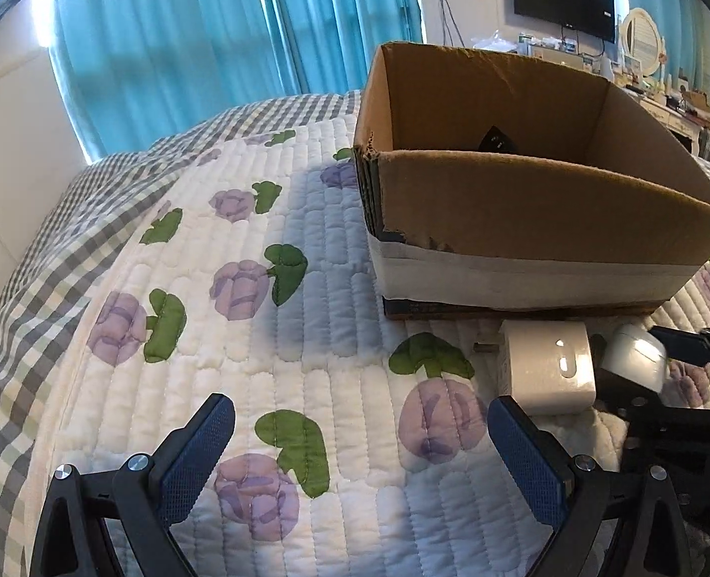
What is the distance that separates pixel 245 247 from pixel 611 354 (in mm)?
248

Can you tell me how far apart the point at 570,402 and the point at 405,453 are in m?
0.087

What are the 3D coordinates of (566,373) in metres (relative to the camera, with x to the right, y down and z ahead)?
(0.107, 0.041, 0.124)

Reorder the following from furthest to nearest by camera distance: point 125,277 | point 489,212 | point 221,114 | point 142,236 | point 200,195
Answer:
point 221,114, point 200,195, point 142,236, point 125,277, point 489,212

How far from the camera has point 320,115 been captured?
1.210 feet

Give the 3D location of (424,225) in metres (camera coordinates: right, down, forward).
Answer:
(0.025, -0.023, 0.107)

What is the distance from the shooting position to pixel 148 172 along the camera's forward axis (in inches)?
12.32

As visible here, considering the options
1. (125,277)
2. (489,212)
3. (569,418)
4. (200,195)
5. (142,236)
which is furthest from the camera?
(200,195)

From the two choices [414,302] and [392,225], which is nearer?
[392,225]

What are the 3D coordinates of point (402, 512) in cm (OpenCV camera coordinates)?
(2.1, 10.1, 11.2)

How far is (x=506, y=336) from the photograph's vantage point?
145mm

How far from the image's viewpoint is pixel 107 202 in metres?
0.242

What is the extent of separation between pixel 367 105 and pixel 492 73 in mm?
172

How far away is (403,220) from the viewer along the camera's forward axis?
0.348 feet

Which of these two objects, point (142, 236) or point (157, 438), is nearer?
point (157, 438)

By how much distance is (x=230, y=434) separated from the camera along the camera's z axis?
0.321 feet

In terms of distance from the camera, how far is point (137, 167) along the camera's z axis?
313 mm

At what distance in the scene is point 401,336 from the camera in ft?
0.561

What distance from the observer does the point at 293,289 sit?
18.4 centimetres

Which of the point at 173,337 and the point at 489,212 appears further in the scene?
the point at 173,337

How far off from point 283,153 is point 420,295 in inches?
9.37

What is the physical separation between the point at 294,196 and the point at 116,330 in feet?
0.561

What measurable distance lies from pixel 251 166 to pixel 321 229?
133 mm
